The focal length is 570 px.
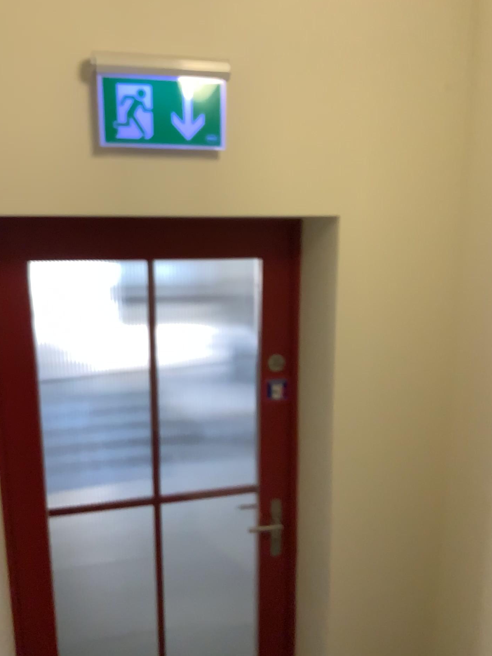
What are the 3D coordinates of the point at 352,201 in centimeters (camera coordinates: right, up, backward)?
(30, 36, -164)

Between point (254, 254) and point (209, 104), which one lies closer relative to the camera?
point (209, 104)

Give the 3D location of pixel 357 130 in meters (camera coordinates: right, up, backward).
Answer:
(0.31, 0.55, -1.60)

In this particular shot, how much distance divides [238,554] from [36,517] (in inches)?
76.5

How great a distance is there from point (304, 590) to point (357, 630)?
238 millimetres

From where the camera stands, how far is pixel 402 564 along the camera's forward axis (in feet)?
6.32

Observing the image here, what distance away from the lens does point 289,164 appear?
1.57 meters

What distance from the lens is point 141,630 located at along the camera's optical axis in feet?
9.72

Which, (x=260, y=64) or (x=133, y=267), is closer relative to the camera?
(x=260, y=64)

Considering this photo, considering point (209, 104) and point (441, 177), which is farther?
point (441, 177)

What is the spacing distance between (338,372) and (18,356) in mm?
1012

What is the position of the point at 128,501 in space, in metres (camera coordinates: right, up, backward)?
(-0.43, -0.63, -2.08)

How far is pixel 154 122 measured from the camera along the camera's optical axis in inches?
56.2

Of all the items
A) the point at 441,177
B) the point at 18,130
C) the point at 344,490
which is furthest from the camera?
the point at 344,490

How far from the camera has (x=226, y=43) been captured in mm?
1468

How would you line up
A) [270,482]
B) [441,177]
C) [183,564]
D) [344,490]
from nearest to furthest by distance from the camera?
[441,177], [344,490], [270,482], [183,564]

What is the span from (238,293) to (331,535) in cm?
182

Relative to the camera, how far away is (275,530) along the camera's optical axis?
7.04 feet

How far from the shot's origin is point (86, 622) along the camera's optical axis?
9.90 ft

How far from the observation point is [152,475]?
2096mm

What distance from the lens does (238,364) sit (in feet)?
11.0

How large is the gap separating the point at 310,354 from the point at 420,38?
99cm

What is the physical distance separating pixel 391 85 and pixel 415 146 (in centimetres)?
18
